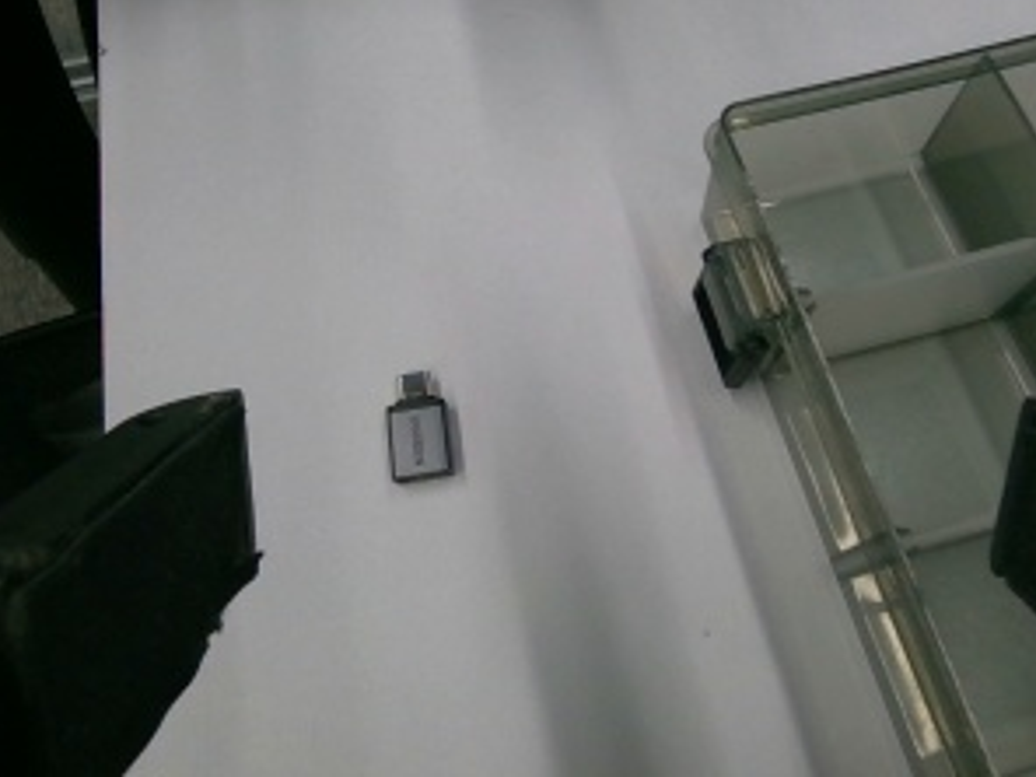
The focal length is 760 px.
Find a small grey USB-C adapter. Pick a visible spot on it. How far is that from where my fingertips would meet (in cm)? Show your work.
Where the fingertips would meet: at (605, 401), depth ≈ 11.2 cm
Small grey USB-C adapter: at (418, 411), depth ≈ 18.3 cm
Ahead = object depth - fingertip depth = 18.3 - 11.2 = 7.1 cm
Right of the fingertips ≈ -3.9 cm
Down from the fingertips ≈ 0.7 cm
Distance = √(ahead² + right² + down²) = √(7.1² + (-3.9)² + 0.7²) = 8.1 cm
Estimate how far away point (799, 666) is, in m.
0.16
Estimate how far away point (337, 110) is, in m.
0.23
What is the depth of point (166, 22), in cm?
24.4
